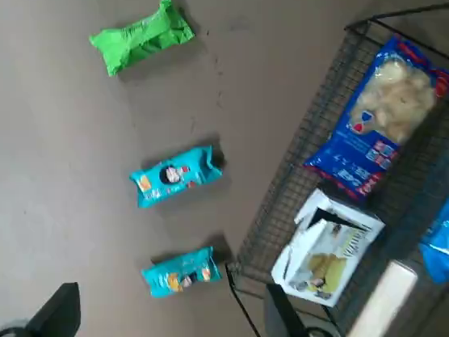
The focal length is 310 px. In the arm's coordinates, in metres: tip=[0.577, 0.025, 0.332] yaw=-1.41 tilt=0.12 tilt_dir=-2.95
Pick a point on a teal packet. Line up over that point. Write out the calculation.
Teal packet: at (168, 278)
Where the gripper would land: (185, 166)
Offset right in the picture: about -0.028 m
Offset up in the picture: about -0.173 m
Picture right, in the arm's axes = (cos(yaw), sin(yaw)) = (cos(-1.41), sin(-1.41)) = (0.160, -0.987)
Picture up, in the arm's axes = (-sin(yaw), cos(yaw)) = (0.987, 0.160)
Move = offset right * picture right + offset up * picture up = -0.028 * (0.160, -0.987) + (-0.173) * (0.987, 0.160) = (-0.175, 0.000) m
Target = tip + move = (0.577, 0.025) + (-0.175, 0.000) = (0.402, 0.025) m
Distance to move = sqrt((-0.175)^2 + 0.000^2) = 0.175 m
Lined up already (within 0.02 m)? 0.175 >= 0.02, so no
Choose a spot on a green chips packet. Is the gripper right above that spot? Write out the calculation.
Green chips packet: at (123, 46)
Where the gripper would land: (185, 166)
Offset right in the picture: about -0.077 m
Offset up in the picture: about 0.157 m
Picture right, in the arm's axes = (cos(yaw), sin(yaw)) = (cos(-1.41), sin(-1.41)) = (0.160, -0.987)
Picture up, in the arm's axes = (-sin(yaw), cos(yaw)) = (0.987, 0.160)
Move = offset right * picture right + offset up * picture up = -0.077 * (0.160, -0.987) + 0.157 * (0.987, 0.160) = (0.143, 0.101) m
Target = tip + move = (0.577, 0.025) + (0.143, 0.101) = (0.720, 0.126) m
Distance to move = sqrt(0.143^2 + 0.101^2) = 0.175 m
Lined up (within 0.02 m)? 0.175 >= 0.02, so no
